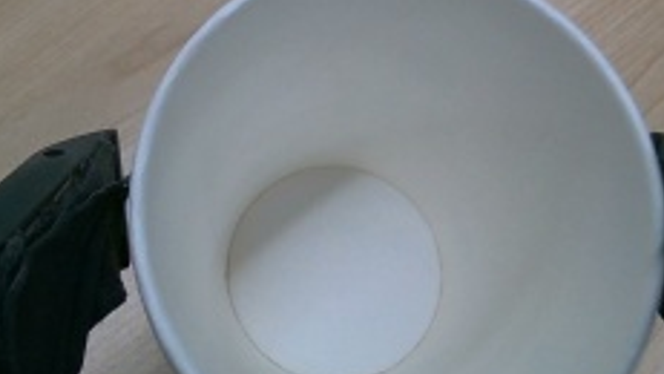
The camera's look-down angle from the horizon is 73 deg.
